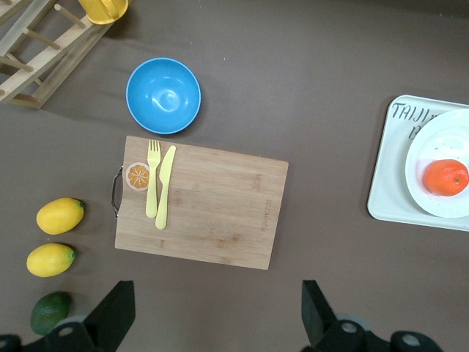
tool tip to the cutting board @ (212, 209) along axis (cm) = 42.7
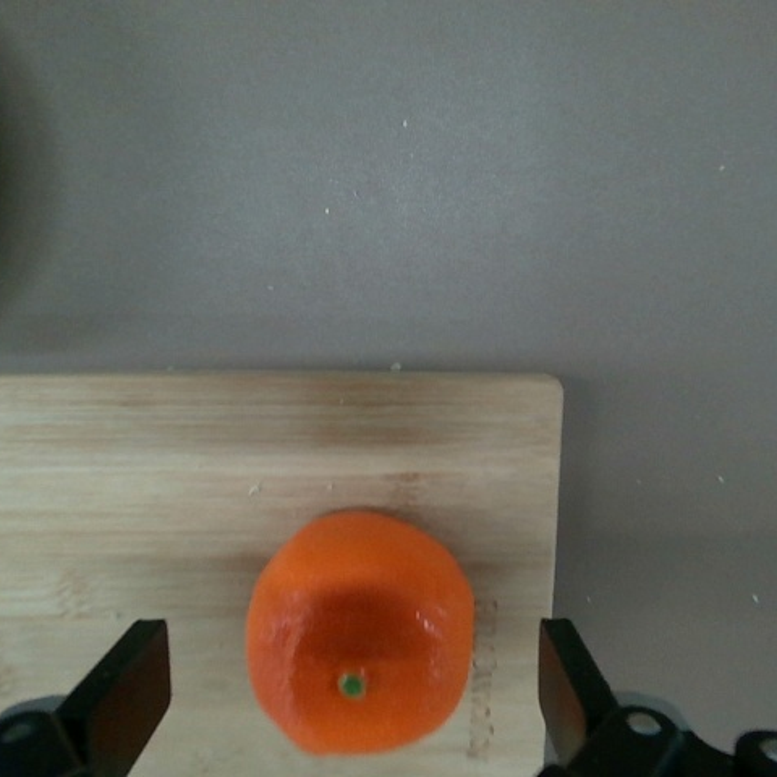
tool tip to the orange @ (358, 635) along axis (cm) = 1.5
